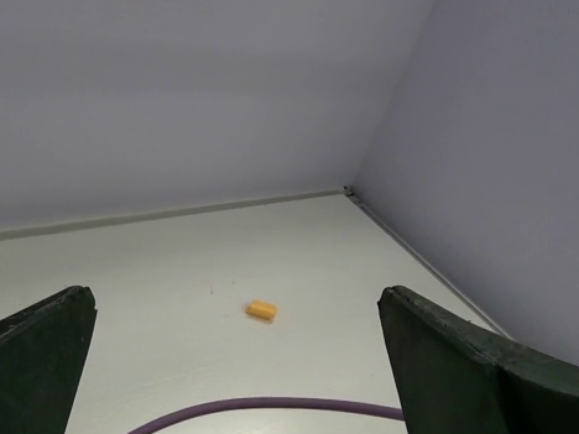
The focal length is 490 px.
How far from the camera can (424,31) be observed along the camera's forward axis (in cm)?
99.8

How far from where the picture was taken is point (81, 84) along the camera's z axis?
2.206 ft

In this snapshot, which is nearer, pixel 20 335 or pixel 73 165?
pixel 20 335

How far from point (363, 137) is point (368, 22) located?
0.885ft

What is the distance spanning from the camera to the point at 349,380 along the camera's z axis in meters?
0.680

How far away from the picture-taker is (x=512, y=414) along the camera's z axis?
7.6 centimetres

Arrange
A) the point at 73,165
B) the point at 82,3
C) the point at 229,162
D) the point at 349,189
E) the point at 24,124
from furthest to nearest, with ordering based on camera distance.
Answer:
the point at 349,189 > the point at 229,162 > the point at 73,165 > the point at 24,124 > the point at 82,3

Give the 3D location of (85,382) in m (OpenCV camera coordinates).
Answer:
(-0.239, 0.195, 0.543)

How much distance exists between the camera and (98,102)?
702 mm

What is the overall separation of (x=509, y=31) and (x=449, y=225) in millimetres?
365

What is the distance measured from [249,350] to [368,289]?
0.285 m

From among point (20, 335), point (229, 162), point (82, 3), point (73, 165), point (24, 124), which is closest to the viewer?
point (20, 335)

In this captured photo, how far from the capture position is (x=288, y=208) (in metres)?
1.009

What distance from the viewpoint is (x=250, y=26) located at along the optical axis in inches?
30.43

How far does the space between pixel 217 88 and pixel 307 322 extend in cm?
40.9

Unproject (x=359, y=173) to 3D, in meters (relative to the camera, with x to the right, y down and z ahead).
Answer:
(0.166, -0.103, 1.184)

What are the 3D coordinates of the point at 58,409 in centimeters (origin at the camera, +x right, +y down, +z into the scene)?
(-6.0, 5.0, 11.8)

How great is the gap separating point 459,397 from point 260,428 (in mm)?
531

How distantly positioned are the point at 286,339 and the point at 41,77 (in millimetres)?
499

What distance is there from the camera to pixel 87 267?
694 millimetres

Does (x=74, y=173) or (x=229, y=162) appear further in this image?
(x=229, y=162)

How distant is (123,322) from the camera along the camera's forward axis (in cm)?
63.4

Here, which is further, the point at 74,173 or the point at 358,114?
the point at 358,114
